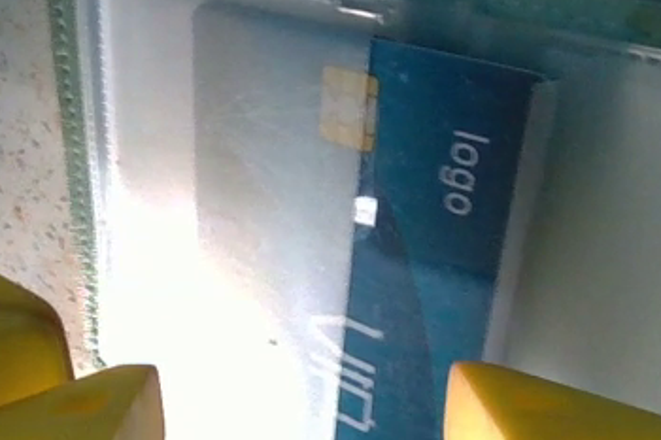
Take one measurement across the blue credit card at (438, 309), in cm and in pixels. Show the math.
Real size ≈ 2.1 cm
Opposite edges: (350, 295), (488, 318)
Size in the image = √((488 - 350)² + (318 - 295)²) = 140 px
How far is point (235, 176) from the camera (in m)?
0.12
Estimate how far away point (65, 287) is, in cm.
18.3
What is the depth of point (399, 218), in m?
0.10
